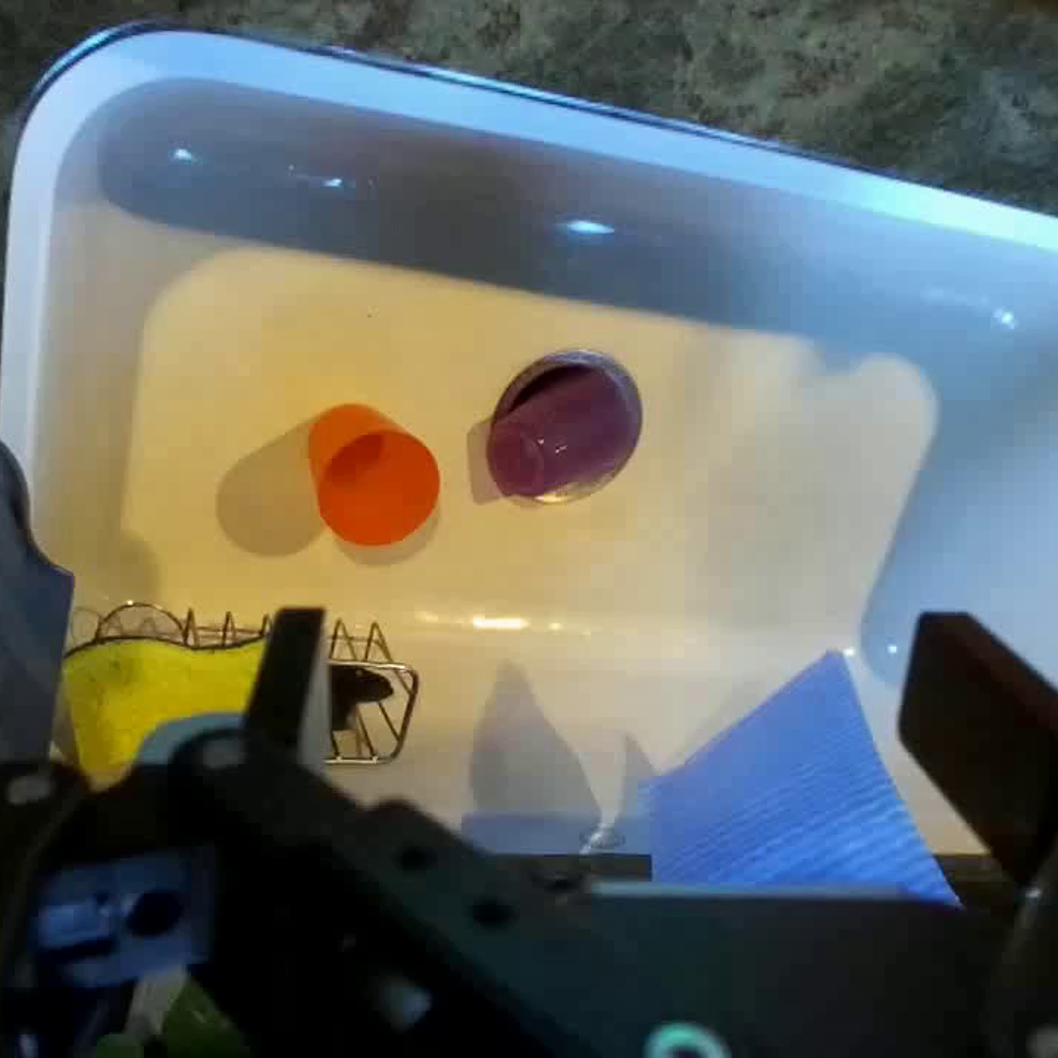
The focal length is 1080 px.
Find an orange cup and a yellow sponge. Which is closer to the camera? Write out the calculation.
Orange cup: at (373, 465), depth: about 65.9 cm
Yellow sponge: at (138, 681), depth: about 57.1 cm
Compare the depths: 57.1 < 65.9
Answer: yellow sponge
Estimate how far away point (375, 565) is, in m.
0.701
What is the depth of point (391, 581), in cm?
70.8
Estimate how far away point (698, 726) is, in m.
0.736
